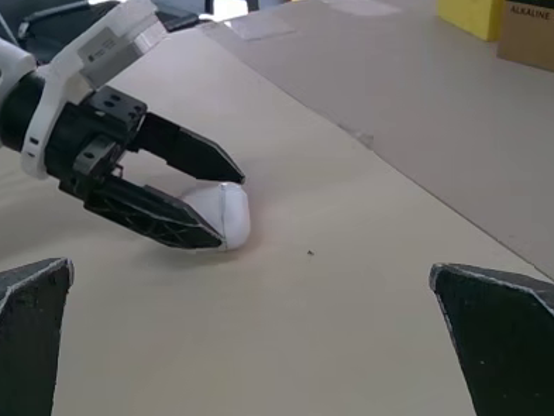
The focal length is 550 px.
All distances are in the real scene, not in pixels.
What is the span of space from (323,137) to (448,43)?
0.200 m

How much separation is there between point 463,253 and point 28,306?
247mm

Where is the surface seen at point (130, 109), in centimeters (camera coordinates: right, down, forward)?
(-8.0, -5.4, 29.7)

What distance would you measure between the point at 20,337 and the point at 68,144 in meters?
0.216

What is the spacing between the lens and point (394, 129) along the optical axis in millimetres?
400

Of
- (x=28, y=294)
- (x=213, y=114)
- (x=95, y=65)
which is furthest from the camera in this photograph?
(x=213, y=114)

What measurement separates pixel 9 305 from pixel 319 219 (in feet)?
0.852

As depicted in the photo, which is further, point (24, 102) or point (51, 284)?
point (24, 102)

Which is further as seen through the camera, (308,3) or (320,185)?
(308,3)

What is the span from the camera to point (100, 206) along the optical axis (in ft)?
0.901

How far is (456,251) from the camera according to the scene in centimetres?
29.0

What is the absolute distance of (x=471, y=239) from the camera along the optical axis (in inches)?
11.69

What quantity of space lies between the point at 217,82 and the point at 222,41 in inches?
4.44

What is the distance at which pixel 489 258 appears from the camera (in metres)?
0.283

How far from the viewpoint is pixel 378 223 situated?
1.033 ft

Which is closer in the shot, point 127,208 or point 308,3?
point 127,208

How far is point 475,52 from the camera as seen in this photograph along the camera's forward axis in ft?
1.625

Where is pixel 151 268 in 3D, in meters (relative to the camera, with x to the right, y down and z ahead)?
(-0.071, 0.034, 0.307)

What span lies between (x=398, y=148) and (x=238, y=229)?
13.9 centimetres

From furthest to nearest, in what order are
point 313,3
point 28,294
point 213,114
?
point 313,3
point 213,114
point 28,294

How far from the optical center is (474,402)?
0.305ft

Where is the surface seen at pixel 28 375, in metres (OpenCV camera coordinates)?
(-0.035, 0.024, 0.075)

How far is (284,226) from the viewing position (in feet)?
1.053
